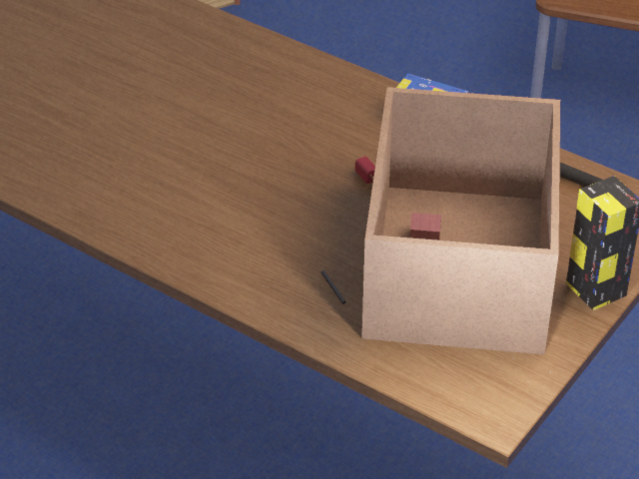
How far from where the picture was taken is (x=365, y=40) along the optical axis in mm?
4725

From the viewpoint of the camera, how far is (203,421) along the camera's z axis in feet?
11.900

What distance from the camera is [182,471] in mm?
3520

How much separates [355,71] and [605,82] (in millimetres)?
1526

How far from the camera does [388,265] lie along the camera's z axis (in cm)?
257.2

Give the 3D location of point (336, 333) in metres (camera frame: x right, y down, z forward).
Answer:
(0.029, 0.156, 2.696)

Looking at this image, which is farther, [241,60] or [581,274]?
[241,60]

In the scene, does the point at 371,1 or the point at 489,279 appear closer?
the point at 489,279

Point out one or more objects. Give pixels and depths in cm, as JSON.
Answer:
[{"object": "plug", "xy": [365, 169], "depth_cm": 296.7}, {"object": "box", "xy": [603, 242], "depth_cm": 263.8}]

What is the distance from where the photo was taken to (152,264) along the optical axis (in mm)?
2819

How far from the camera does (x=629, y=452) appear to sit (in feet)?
11.699

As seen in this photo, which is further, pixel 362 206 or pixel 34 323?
pixel 34 323

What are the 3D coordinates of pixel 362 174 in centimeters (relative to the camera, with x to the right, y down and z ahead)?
(7.9, -11.9, 297.7)

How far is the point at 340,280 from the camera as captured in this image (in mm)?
2791

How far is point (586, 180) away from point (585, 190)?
0.323m

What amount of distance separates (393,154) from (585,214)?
16.30 inches

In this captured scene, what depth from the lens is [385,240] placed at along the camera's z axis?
253.8cm

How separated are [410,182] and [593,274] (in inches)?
16.54
